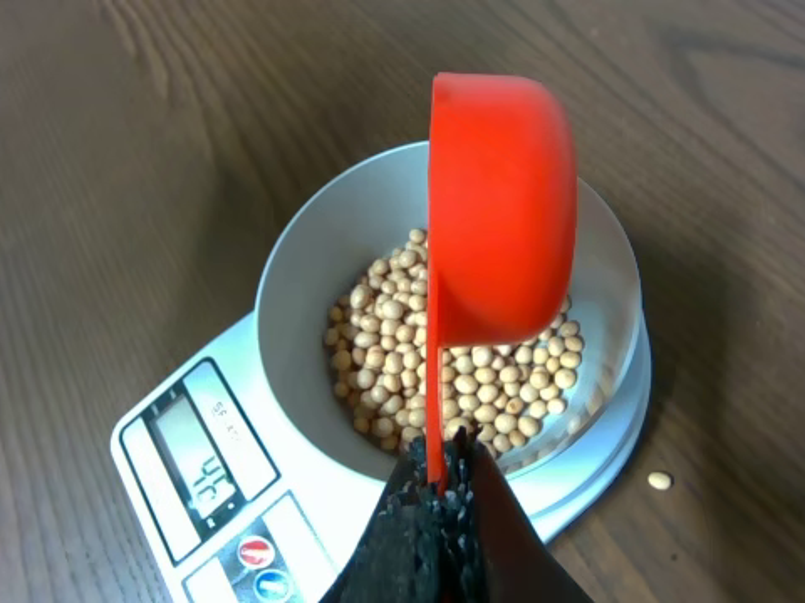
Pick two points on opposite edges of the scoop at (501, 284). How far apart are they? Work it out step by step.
Physical size ≈ 2.8 cm
Opposite edges: (428, 283), (568, 285)
Size in the image = √((568 − 428)² + (285 − 283)²) = 140 px
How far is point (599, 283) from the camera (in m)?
0.174
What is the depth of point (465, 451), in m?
0.088
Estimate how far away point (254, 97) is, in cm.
34.5
